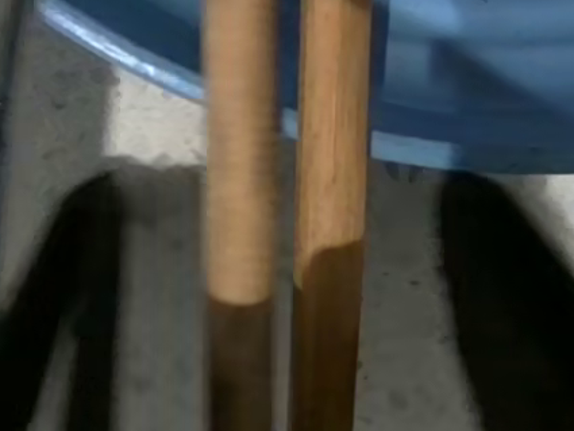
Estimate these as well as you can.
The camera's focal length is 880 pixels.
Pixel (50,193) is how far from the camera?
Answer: Estimated at 13.0 cm.
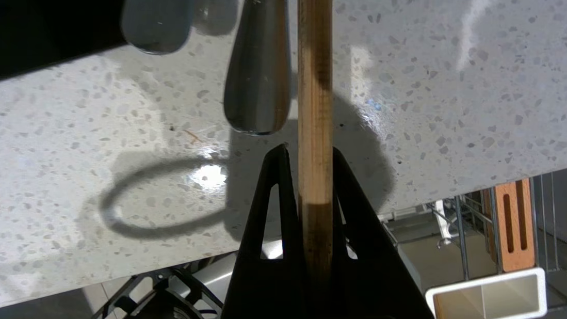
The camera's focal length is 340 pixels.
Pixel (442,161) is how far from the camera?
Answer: Estimated at 15.2 cm.
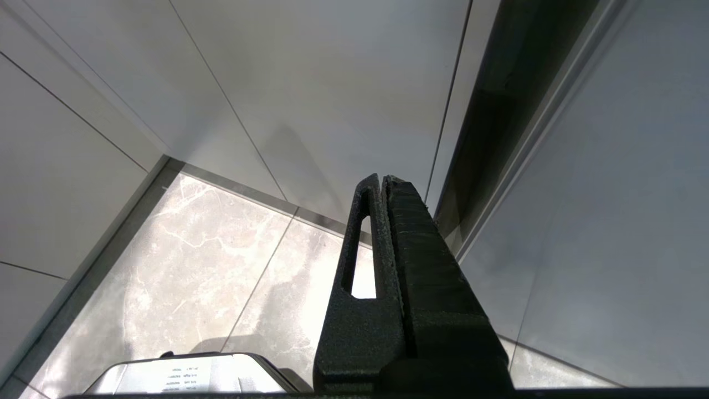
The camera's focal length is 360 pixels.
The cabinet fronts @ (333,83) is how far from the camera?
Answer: Estimated at 37.8 cm.
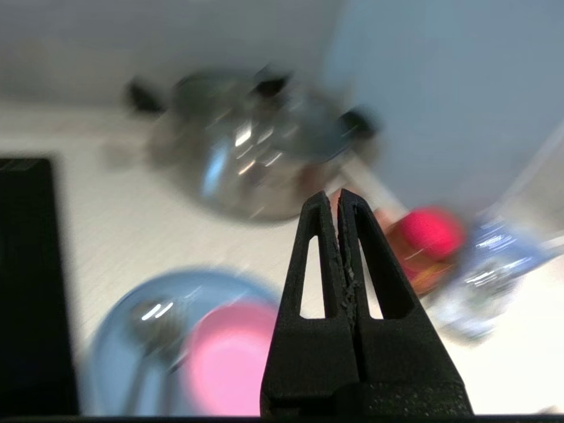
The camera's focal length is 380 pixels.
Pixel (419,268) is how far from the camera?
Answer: Estimated at 46.3 cm.
